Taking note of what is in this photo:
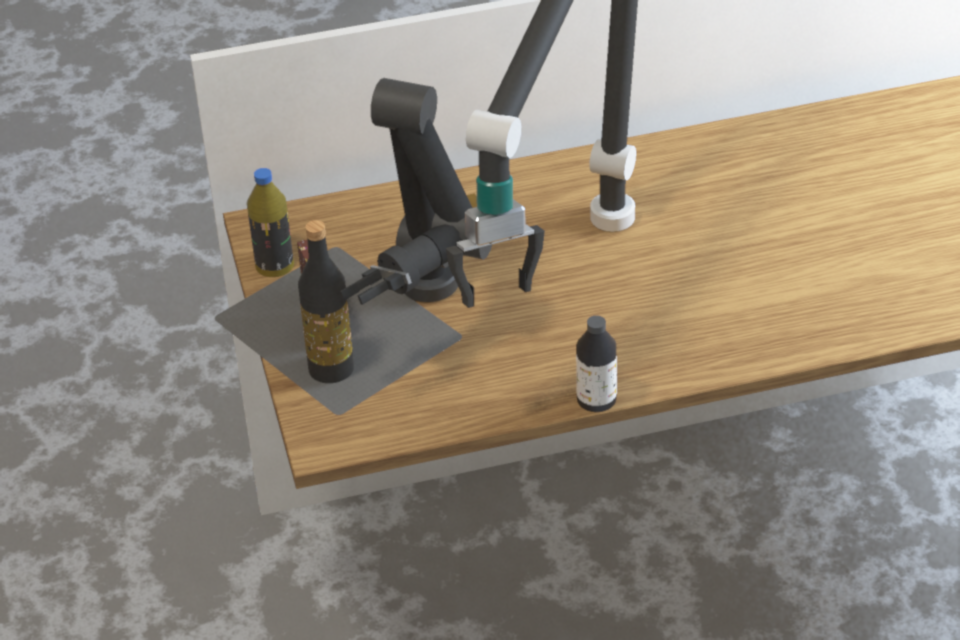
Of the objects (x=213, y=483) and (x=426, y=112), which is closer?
(x=426, y=112)

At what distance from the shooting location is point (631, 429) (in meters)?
4.603

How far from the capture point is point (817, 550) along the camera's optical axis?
4356 mm

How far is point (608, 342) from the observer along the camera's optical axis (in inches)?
134.02

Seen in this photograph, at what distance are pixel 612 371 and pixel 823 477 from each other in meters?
1.212

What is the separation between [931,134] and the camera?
13.109 feet

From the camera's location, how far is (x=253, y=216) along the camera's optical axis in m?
3.680

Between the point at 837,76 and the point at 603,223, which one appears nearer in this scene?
the point at 603,223

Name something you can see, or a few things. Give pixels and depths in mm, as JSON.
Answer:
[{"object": "bottle", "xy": [324, 312], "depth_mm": 3449}]

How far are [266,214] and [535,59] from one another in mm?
656

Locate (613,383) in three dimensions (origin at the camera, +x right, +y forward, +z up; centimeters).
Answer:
(21.3, 345.4, -10.1)

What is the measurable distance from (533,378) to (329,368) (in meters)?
0.333

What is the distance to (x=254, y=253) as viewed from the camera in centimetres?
374.7

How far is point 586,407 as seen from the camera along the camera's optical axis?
11.409 feet

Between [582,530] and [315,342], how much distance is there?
1112 mm

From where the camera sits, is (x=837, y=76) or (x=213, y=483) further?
(x=213, y=483)

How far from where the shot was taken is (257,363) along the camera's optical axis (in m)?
4.217

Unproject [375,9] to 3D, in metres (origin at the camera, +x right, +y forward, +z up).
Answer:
(-0.284, 5.890, 0.844)
